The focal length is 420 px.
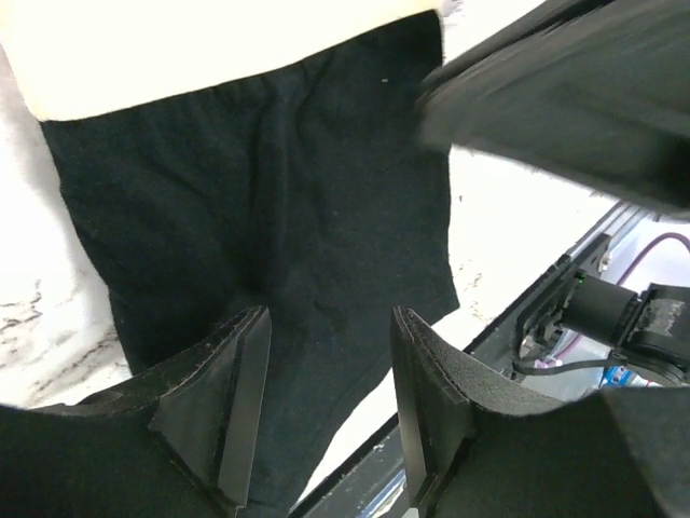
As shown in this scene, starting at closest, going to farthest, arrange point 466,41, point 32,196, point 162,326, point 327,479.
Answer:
1. point 32,196
2. point 162,326
3. point 466,41
4. point 327,479

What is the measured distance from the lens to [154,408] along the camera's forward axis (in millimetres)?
63

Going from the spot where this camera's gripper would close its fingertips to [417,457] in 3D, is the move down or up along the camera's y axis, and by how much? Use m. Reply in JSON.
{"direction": "down", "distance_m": 0.024}

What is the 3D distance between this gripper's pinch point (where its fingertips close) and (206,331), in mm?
47

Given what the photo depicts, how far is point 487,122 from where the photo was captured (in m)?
0.118

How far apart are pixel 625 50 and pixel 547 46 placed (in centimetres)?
1.8

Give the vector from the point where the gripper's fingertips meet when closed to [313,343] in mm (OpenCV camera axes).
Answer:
(-10, 19, 53)

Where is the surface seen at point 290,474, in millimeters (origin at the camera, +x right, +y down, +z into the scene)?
(-31, 112, 224)

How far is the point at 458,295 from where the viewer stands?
303 millimetres

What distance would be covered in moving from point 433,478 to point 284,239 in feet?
0.362

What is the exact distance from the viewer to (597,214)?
461mm

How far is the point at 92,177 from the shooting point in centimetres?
11.4

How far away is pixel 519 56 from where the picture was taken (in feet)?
0.356

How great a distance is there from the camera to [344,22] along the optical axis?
0.493ft

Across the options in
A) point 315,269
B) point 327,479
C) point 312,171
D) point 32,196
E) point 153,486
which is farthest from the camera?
point 327,479

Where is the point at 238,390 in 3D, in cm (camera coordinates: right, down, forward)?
(-2.7, 3.1, 10.3)

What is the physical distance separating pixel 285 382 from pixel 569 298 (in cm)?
35.9

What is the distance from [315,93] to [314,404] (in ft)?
0.491

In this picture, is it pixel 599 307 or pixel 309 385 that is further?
pixel 599 307

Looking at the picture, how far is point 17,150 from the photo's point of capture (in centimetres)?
10.7

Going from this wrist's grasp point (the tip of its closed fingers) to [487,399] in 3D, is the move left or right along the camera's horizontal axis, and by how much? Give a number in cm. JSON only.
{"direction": "right", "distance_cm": 3.0}

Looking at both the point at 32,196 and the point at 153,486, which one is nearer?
the point at 153,486

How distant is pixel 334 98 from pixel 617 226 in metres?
0.504

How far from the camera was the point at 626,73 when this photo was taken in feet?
0.341

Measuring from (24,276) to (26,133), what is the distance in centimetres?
3.9

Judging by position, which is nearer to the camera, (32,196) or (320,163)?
(32,196)

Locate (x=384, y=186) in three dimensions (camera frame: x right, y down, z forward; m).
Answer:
(0.017, -0.036, 0.196)
